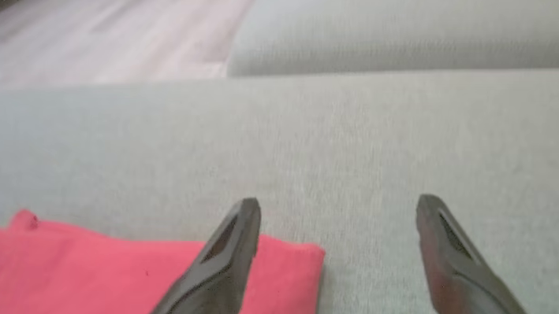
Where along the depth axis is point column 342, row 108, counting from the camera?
About 0.350 m.
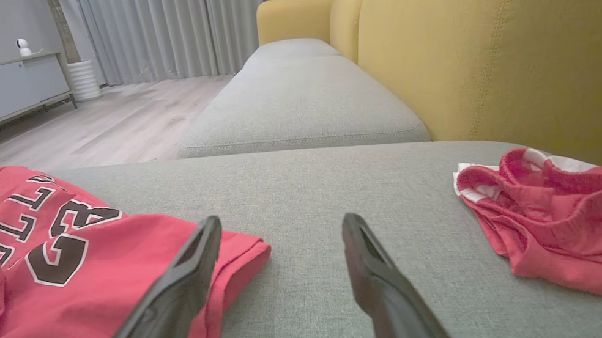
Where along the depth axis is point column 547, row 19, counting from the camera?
About 0.485 m.
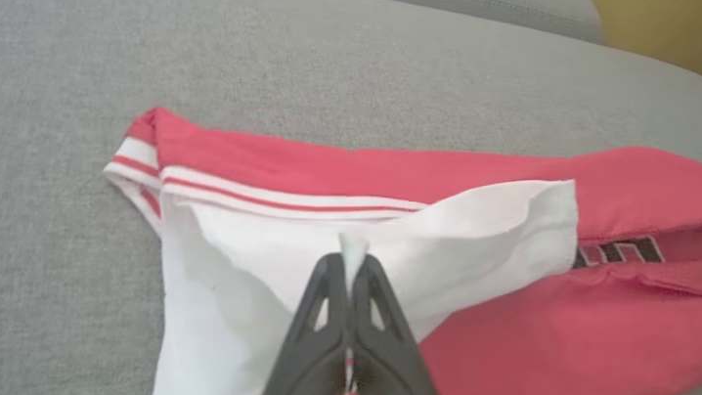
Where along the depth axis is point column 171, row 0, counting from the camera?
About 0.309 m.
